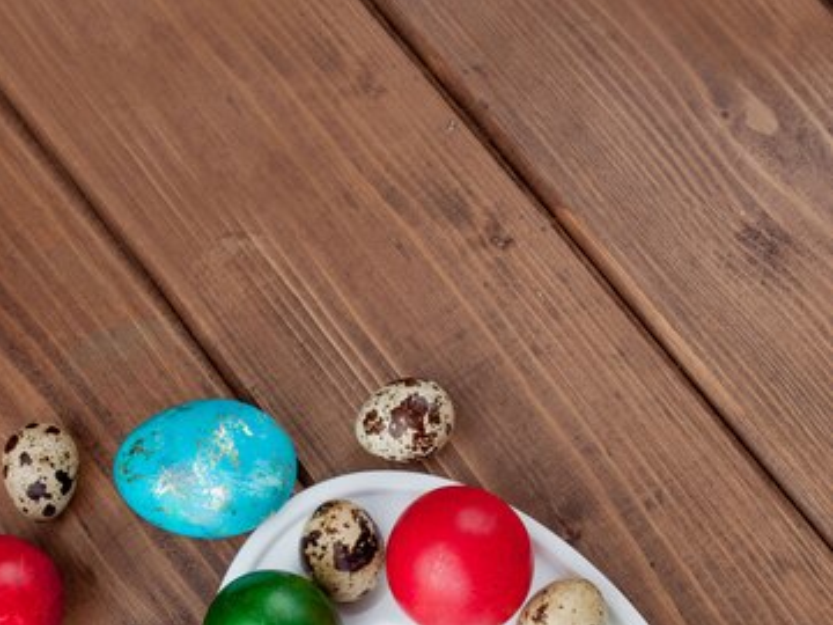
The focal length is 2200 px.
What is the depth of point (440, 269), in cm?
74.1
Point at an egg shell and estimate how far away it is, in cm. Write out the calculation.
Pixel: (207, 468)
Edge pixels: (114, 475), (295, 461)
Size in the image = sqrt((295 - 114)^2 + (475 - 461)^2) = 182 px
Physical size: about 5.7 cm
Distance = focal length * physical size / size in the image = 2200 * 5.7 / 182 = 68.9 cm
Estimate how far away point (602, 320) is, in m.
0.733
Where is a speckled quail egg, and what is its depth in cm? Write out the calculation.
Pixel: (40, 471)
Edge pixels: (38, 422), (40, 519)
Size in the image = sqrt((40 - 38)^2 + (519 - 422)^2) = 97 px
Physical size: about 3.2 cm
Distance = focal length * physical size / size in the image = 2200 * 3.2 / 97 = 72.6 cm
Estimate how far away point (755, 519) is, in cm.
71.9
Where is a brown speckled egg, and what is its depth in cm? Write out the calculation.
Pixel: (343, 549)
Edge pixels: (332, 501), (355, 598)
Size in the image = sqrt((355 - 332)^2 + (598 - 501)^2) = 100 px
Physical size: about 3.2 cm
Distance = focal length * physical size / size in the image = 2200 * 3.2 / 100 = 70.4 cm
